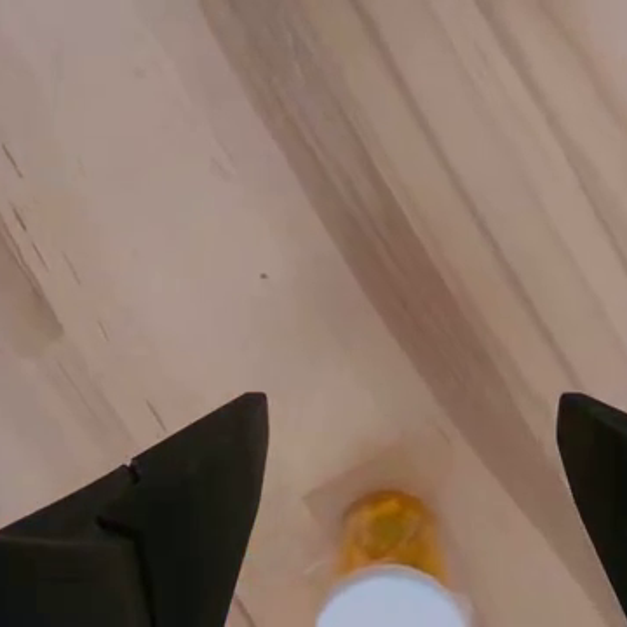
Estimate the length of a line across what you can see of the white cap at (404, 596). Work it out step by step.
Physical span ≈ 3.6 cm
Opposite edges: (330, 596), (453, 596)
Span in pixels = 453 - 330 = 123 px
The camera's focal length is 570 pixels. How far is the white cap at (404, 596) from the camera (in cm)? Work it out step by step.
Distance from the camera = focal length × physical span / span in pixels = 570 × 3.6 / 123 = 16.7 cm
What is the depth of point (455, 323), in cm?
21.8
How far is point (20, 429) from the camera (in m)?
0.231
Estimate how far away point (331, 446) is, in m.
0.226
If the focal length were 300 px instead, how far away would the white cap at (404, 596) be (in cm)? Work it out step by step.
Distance from the camera = focal length × physical span / span in pixels = 300 × 3.6 / 123 = 8.8 cm
